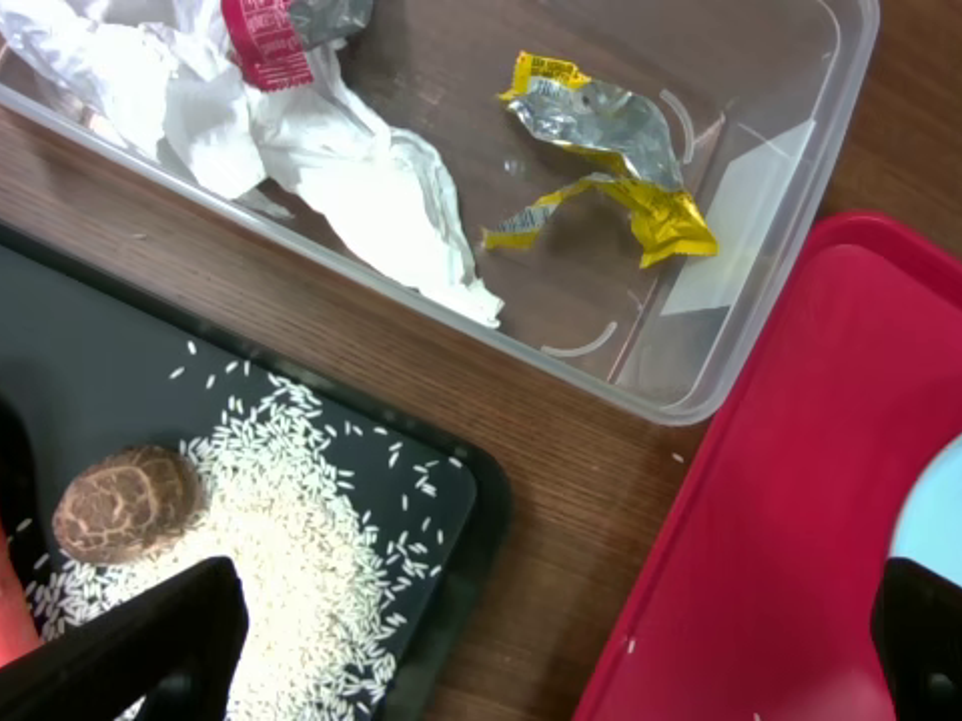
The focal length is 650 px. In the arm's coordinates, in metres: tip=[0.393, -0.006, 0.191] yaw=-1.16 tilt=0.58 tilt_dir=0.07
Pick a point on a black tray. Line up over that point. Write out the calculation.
Black tray: pixel (49, 337)
Spot straight below the gripper: (463, 476)
Offset right in the image: about -0.166 m
Offset up in the image: about 0.055 m
Image right, in the arm's axes = (cos(yaw), sin(yaw)) = (cos(-1.16), sin(-1.16)) = (0.399, -0.917)
Image up, in the arm's axes = (-sin(yaw), cos(yaw)) = (0.917, 0.399)
Move = offset right * image right + offset up * image up = -0.166 * (0.399, -0.917) + 0.055 * (0.917, 0.399) = (-0.016, 0.174) m
Target = tip + move = (0.393, -0.006) + (-0.016, 0.174) = (0.377, 0.168) m
Distance to move = sqrt((-0.016)^2 + 0.174^2) = 0.175 m
Already lined up (within 0.02 m)? 0.175 >= 0.02, so no
